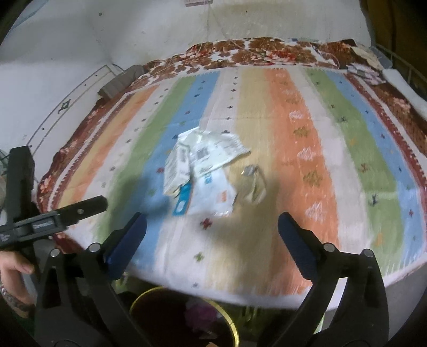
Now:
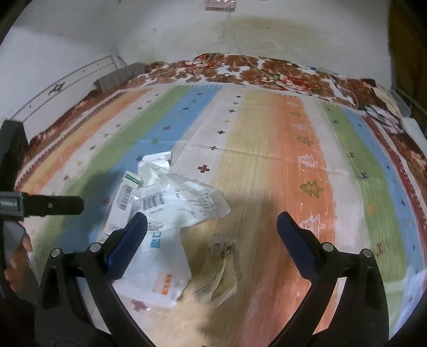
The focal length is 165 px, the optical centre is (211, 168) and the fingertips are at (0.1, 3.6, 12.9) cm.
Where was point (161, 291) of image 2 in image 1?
[221, 201]
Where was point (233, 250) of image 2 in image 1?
[258, 168]
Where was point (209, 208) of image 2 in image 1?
[238, 146]
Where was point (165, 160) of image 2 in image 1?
[199, 130]
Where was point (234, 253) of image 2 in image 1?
[259, 172]
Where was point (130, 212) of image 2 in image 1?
[189, 163]
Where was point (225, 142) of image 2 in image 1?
[235, 113]
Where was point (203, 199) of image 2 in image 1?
[234, 142]
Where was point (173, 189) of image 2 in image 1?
[212, 144]
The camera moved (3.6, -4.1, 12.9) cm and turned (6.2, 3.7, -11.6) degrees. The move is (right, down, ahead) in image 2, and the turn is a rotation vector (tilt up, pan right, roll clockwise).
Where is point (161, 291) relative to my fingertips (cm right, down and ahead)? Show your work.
Same point in image 1: (221, 201)
Lens distortion: too large to triangulate
Depth by eye ≈ 12.6 cm
Right of the camera ≈ -5.2 cm
Down from the camera ≈ 12.4 cm
From the fingertips = (right, down, depth) − fingertips = (-5.2, 12.4, 12.6) − (0.1, 3.6, 12.9) = (-5.3, 8.8, -0.3) cm
If I closed now, would that point be between the fingertips? no
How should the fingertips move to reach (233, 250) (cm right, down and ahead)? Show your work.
Same point in image 1: (258, 168)
Lens distortion: too large to triangulate
Depth by eye ≈ 15.7 cm
Right of the camera ≈ 2.3 cm
Down from the camera ≈ 8.6 cm
From the fingertips = (right, down, depth) − fingertips = (2.3, 8.6, 15.7) − (0.1, 3.6, 12.9) = (2.2, 5.0, 2.8) cm
If I closed now, would that point be between the fingertips? no
